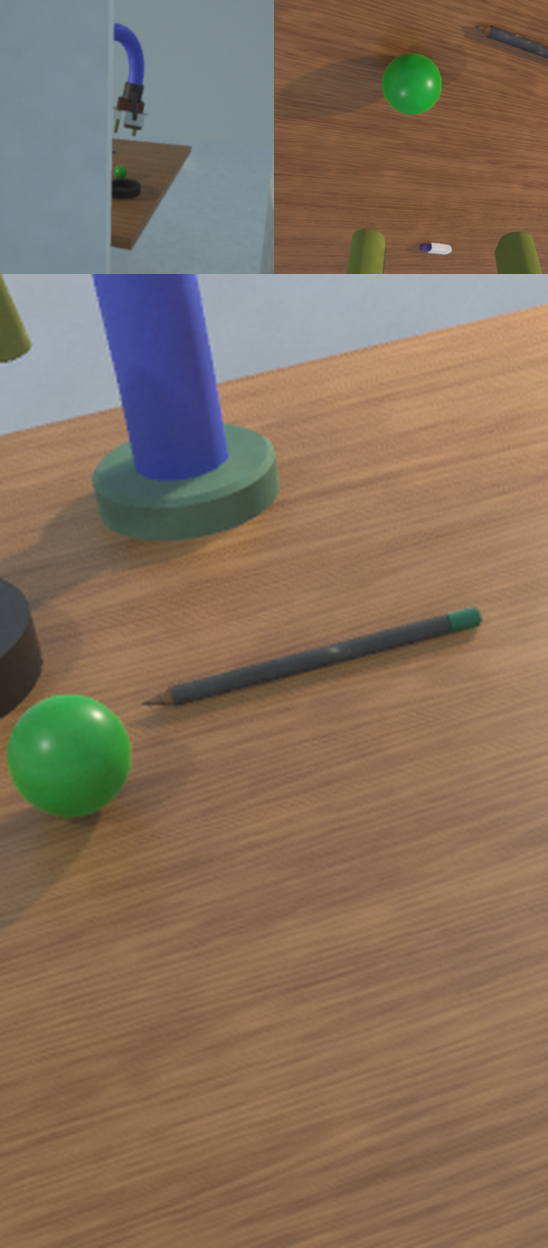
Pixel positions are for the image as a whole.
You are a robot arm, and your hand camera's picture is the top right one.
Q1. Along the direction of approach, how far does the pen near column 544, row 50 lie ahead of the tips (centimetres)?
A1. 16.2 cm.

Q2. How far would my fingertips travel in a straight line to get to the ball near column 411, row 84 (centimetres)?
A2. 11.4 cm.

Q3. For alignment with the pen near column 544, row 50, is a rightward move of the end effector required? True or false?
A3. True.

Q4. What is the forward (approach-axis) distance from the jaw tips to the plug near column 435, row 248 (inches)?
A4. 6.3 in.

